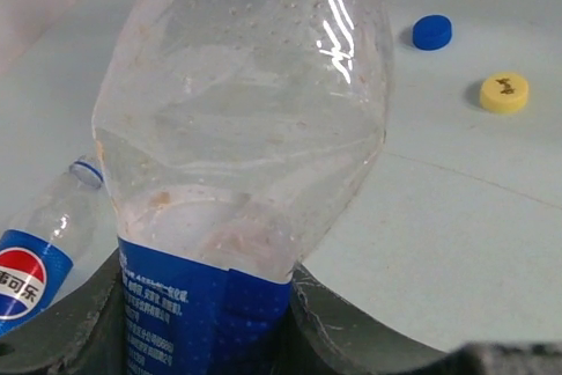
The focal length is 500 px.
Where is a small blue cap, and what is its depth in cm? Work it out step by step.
Location: (430, 29)
Opposite edges: (413, 32), (451, 32)
Apparent size = 451 - 413 = 38 px
Real size ≈ 2.9 cm
Distance = focal length · real size / apparent size = 500 · 2.9 / 38 = 38.2 cm
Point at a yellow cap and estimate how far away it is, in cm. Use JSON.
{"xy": [505, 85], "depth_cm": 34.7}
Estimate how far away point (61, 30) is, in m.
0.64
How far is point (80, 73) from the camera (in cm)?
56.3
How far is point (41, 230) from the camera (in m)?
0.38
